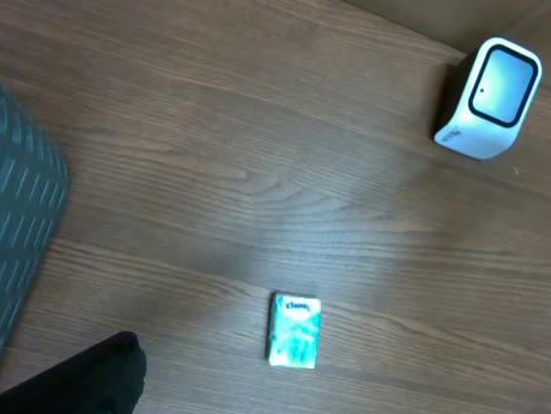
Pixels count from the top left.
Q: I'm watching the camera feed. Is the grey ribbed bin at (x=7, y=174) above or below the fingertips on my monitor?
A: above
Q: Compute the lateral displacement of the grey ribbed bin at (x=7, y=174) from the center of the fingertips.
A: 21.0 cm to the left
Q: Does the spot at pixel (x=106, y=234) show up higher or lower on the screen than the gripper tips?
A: higher
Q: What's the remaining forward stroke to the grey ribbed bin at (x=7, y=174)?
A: 16.4 cm
